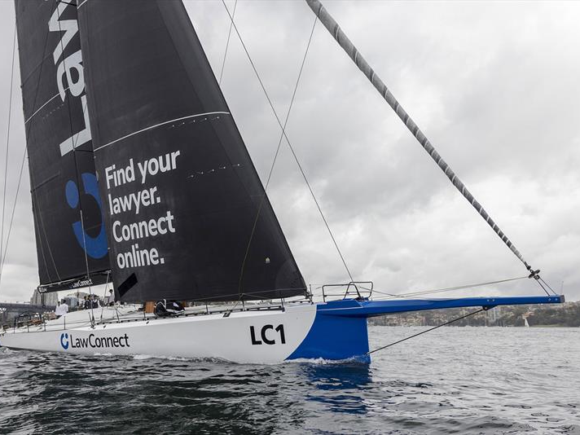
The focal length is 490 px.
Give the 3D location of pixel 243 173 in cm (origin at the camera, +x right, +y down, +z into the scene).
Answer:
(-109, -102, 1151)

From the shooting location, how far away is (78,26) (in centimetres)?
1558

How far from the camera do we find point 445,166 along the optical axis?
7.06 meters

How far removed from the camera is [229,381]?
8319mm

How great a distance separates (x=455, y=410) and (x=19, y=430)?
5.71 meters

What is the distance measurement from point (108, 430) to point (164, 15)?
1082 centimetres

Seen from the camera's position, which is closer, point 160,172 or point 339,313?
point 339,313

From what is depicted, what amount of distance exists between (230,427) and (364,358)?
16.4 feet

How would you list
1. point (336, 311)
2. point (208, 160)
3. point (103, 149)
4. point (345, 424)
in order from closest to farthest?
point (345, 424) → point (336, 311) → point (208, 160) → point (103, 149)

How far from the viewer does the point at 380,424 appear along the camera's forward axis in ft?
19.6

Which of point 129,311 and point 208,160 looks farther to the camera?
point 129,311

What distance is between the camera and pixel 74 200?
17.4 meters

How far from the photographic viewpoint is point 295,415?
20.7 feet

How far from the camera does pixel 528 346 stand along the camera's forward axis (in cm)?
2898

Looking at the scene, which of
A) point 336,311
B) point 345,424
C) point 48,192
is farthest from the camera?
point 48,192

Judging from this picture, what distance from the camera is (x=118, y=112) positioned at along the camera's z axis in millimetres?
13440

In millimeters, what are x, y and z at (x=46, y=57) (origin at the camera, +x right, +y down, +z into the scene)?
(-9347, -6130, 18553)

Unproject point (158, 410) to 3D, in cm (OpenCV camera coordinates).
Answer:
(-174, 256, 646)

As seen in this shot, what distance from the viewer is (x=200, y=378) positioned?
8.68 metres

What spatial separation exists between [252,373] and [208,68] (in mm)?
7749

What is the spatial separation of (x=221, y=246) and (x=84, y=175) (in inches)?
329

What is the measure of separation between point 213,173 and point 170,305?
3452 millimetres
